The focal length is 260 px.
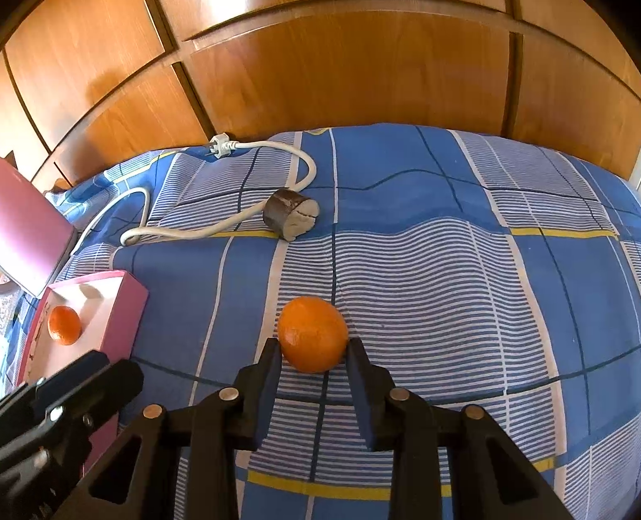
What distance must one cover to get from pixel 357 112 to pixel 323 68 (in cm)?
6.6

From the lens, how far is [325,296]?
14.6 centimetres

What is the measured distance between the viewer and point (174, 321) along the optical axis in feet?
0.501

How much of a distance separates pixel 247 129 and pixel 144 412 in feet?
1.033

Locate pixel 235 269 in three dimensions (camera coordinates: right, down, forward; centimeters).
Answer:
(-5.7, 0.6, 16.6)

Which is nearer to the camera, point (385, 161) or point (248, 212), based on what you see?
point (248, 212)

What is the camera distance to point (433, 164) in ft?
0.624

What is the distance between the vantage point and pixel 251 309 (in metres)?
0.149

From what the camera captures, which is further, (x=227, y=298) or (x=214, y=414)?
(x=227, y=298)

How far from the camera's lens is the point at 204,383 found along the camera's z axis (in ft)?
0.410

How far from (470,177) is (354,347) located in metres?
0.175

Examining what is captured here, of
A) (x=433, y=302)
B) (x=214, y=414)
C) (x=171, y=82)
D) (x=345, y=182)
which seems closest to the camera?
(x=214, y=414)

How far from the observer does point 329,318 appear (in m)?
0.112

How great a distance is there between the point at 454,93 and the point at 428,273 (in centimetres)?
23.6

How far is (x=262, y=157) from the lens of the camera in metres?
0.236

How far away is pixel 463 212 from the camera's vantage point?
15.3cm

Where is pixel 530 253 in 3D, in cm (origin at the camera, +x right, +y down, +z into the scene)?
(14.7, -0.7, 13.5)
